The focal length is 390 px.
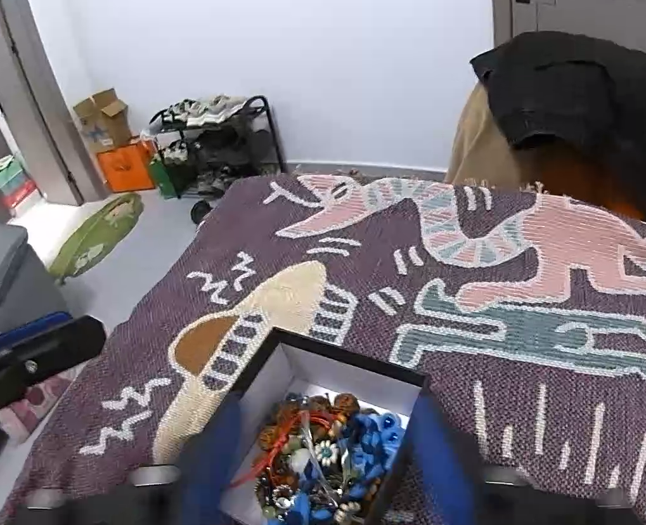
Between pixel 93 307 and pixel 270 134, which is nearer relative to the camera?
pixel 93 307

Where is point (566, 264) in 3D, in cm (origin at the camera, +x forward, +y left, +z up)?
(31.8, -22.9, 0.4)

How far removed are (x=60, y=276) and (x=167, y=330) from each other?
2.002 meters

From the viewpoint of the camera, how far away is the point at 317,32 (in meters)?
1.460

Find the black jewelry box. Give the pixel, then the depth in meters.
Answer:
[251,371], 0.231 meters

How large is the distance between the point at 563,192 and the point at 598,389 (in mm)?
400

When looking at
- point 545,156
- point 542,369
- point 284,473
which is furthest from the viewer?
point 545,156

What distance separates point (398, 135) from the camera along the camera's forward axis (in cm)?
168.1

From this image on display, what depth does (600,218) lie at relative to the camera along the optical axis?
32.1 centimetres

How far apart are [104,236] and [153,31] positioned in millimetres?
1188

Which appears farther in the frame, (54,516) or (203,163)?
(203,163)

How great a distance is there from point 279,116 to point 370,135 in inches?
18.06

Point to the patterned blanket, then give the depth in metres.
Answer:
[544, 309], 0.286 metres

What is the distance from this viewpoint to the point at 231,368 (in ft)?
0.971

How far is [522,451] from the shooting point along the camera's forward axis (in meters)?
0.206

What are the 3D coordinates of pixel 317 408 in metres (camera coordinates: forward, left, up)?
(0.226, 0.004, -0.088)

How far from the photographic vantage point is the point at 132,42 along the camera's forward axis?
5.709 feet

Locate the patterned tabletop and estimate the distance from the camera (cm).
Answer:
(544, 436), 20.9 cm

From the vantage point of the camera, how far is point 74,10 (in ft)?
5.388

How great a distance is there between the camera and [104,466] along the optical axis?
0.238 metres
